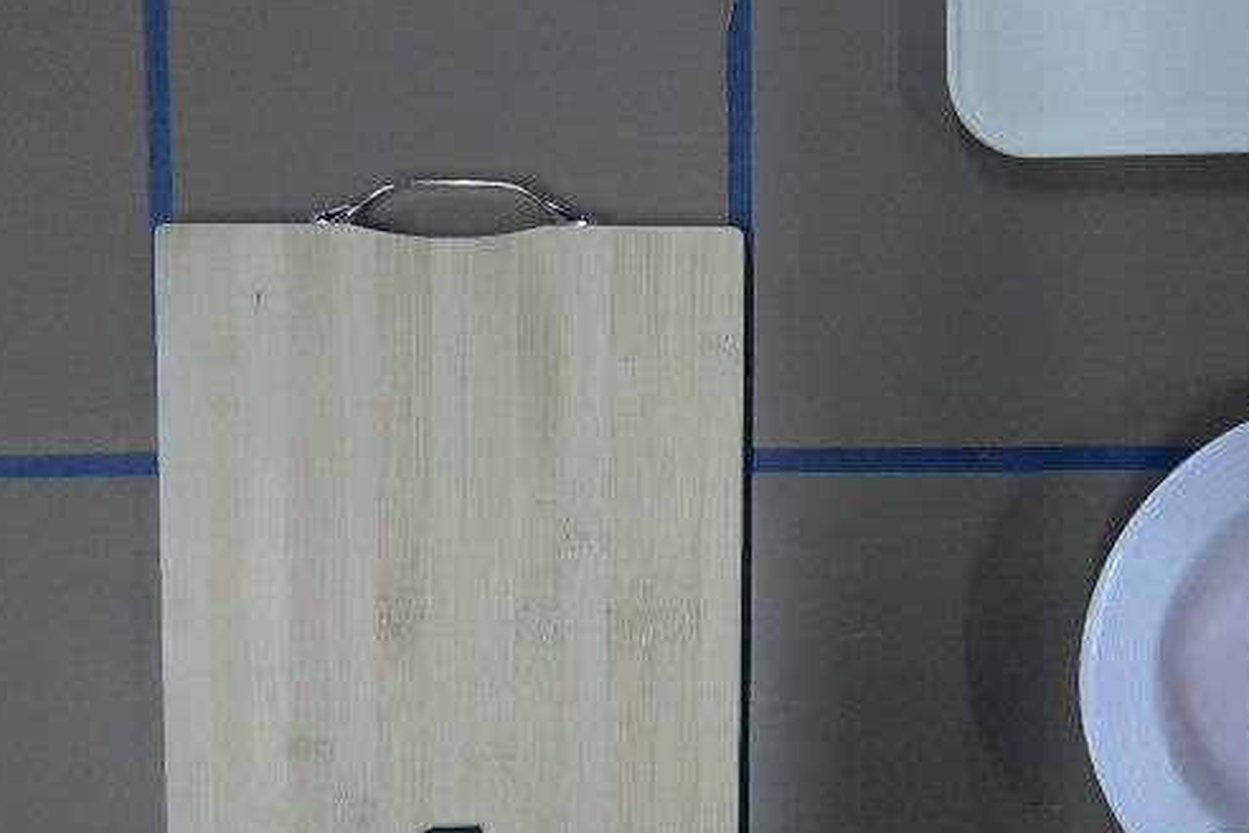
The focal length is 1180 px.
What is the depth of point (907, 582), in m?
0.494
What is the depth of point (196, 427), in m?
0.490
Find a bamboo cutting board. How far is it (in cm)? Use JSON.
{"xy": [450, 458], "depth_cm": 48.7}
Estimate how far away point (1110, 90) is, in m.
0.473
